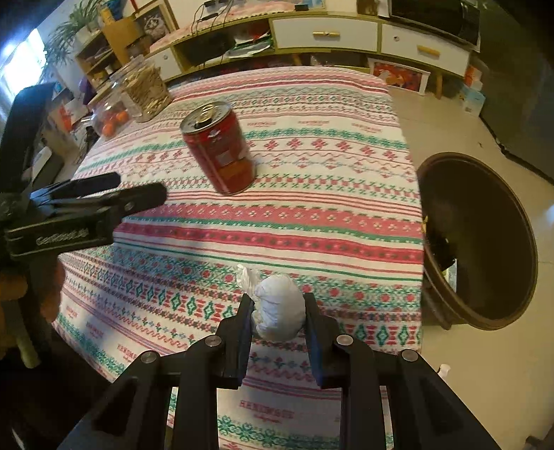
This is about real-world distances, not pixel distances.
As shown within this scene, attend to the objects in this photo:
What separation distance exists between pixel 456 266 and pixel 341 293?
0.41 meters

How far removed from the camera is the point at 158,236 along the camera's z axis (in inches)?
8.34

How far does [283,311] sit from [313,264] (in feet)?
0.27

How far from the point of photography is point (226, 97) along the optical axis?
341mm

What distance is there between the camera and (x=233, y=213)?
209 millimetres

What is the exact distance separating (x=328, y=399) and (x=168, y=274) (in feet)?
0.58

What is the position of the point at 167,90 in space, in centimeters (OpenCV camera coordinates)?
(-24.1, -30.7, 37.3)

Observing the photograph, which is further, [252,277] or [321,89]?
[321,89]

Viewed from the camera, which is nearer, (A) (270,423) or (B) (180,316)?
(A) (270,423)

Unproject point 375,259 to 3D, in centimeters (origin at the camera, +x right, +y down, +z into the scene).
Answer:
(8.2, 2.8, 16.6)

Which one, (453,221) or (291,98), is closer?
(291,98)

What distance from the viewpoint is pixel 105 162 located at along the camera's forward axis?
1.122 ft

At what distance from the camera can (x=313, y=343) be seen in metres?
0.08

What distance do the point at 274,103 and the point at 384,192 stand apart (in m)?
0.22

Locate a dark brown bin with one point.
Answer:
[482,240]

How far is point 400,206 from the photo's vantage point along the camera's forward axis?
0.19m

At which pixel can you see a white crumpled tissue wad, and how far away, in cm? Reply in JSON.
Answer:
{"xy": [277, 307], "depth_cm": 9.1}

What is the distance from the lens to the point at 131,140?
1.137 ft

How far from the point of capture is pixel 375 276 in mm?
159
